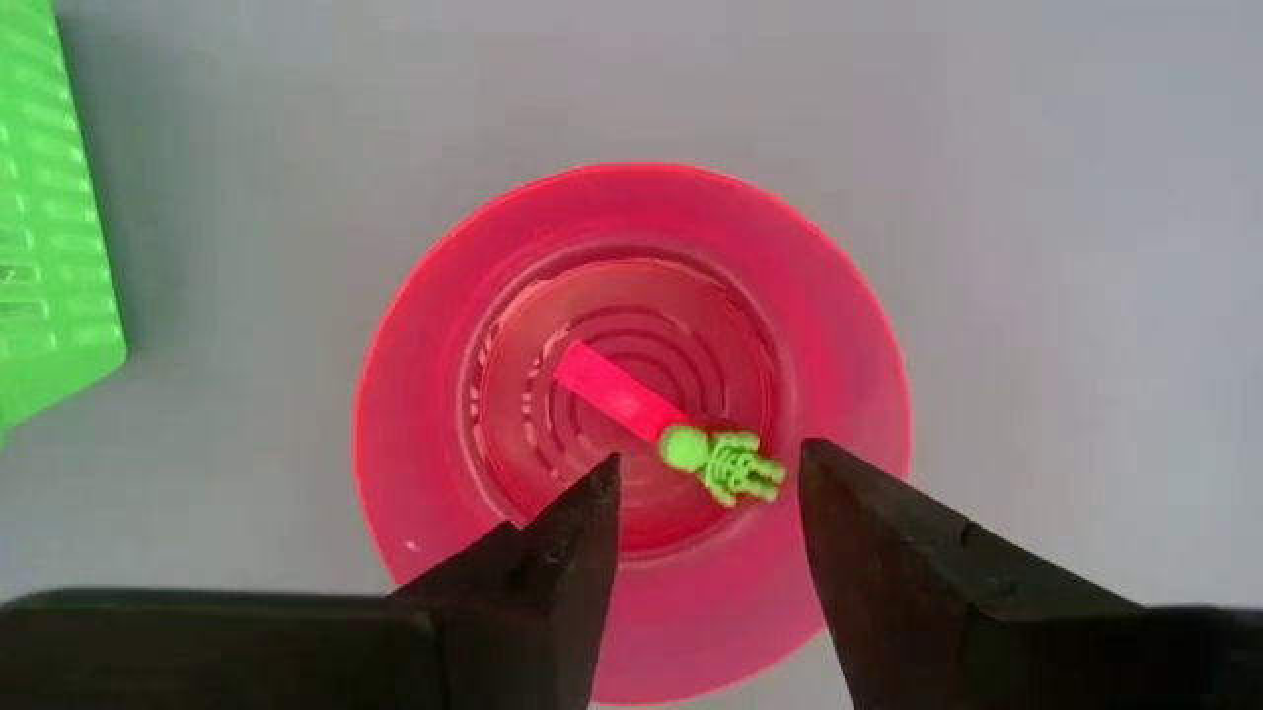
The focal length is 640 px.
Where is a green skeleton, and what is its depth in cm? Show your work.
Location: (717, 456)
Edges: (663, 461), (785, 474)
Size in pixels = sqrt((785 - 663)^2 + (474 - 461)^2) = 123 px
True size ≈ 3.4 cm
Distance from the camera = focal length * true size / size in pixels = 640 * 3.4 / 123 = 17.7 cm
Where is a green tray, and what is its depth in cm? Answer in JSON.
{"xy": [64, 348], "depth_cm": 13.6}
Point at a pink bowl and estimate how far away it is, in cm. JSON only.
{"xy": [646, 259], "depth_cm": 16.7}
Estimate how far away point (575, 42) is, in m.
0.164
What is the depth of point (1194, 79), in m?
0.182
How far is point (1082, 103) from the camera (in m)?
0.180
